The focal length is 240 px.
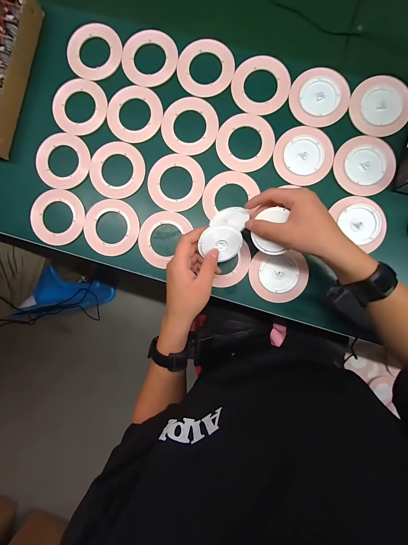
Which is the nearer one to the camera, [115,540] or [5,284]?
[115,540]

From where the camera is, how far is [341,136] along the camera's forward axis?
0.414 m

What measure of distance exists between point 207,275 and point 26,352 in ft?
4.464

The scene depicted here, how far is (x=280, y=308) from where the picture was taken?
1.382 ft

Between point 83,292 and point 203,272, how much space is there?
775 mm

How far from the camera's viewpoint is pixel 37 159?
1.460 ft

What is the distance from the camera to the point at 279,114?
0.421m

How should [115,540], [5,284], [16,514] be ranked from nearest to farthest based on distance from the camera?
[115,540], [5,284], [16,514]

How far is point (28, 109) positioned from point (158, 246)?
368 mm

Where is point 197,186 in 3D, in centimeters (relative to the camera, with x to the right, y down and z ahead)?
(-1.2, -15.5, 43.1)

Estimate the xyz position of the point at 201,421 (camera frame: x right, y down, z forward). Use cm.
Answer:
(-0.3, 17.2, 27.4)

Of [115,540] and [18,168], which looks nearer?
[115,540]

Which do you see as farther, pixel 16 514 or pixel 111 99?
pixel 16 514

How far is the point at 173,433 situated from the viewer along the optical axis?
0.268 m

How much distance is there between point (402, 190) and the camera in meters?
0.390

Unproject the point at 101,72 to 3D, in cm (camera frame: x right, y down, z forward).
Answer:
(-19.0, -36.9, 44.0)

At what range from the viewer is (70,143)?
1.450 feet

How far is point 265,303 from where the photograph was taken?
1.393 feet

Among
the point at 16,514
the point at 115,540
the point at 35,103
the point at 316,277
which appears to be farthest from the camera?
the point at 16,514

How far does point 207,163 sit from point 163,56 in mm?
212

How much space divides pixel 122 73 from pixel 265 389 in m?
0.583

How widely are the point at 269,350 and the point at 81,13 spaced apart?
0.769 meters

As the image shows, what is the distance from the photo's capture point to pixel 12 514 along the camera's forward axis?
1151 mm
